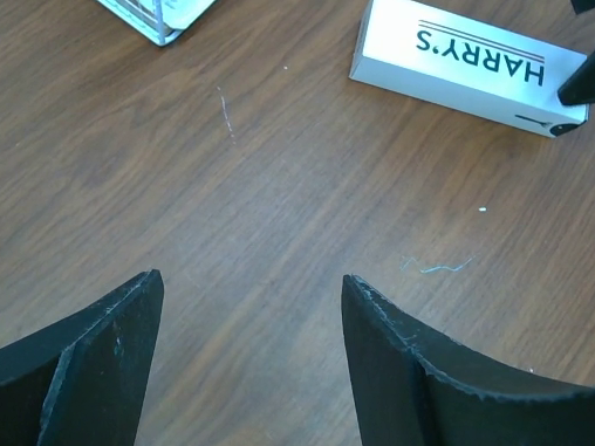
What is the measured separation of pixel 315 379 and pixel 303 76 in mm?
209

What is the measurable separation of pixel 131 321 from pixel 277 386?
0.592ft

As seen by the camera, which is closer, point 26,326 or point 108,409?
point 108,409

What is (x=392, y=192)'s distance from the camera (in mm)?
322

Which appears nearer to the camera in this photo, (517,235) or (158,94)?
(158,94)

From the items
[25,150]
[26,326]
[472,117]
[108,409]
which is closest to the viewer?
[108,409]

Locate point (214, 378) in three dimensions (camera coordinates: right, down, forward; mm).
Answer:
(-49, 93, 271)

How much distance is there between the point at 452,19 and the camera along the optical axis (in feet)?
1.06

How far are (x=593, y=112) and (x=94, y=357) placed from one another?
0.41 m

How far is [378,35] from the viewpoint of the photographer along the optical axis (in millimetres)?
312

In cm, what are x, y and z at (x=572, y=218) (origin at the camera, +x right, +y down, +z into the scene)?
(20.2, -0.4, 34.3)

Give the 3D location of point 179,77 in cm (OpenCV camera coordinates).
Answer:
(-8.3, -10.2, 31.5)

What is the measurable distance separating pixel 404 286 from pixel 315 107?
14.0cm

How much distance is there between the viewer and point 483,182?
1.107ft

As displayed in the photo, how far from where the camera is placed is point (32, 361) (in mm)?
77

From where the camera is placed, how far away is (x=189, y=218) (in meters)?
0.29

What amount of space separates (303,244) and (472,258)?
119 mm

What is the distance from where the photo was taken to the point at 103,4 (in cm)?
31.3

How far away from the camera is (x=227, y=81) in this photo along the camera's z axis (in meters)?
0.32

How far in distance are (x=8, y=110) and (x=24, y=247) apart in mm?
94

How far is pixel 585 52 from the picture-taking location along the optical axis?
0.39m

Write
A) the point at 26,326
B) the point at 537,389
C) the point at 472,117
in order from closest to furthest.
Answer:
the point at 537,389, the point at 26,326, the point at 472,117
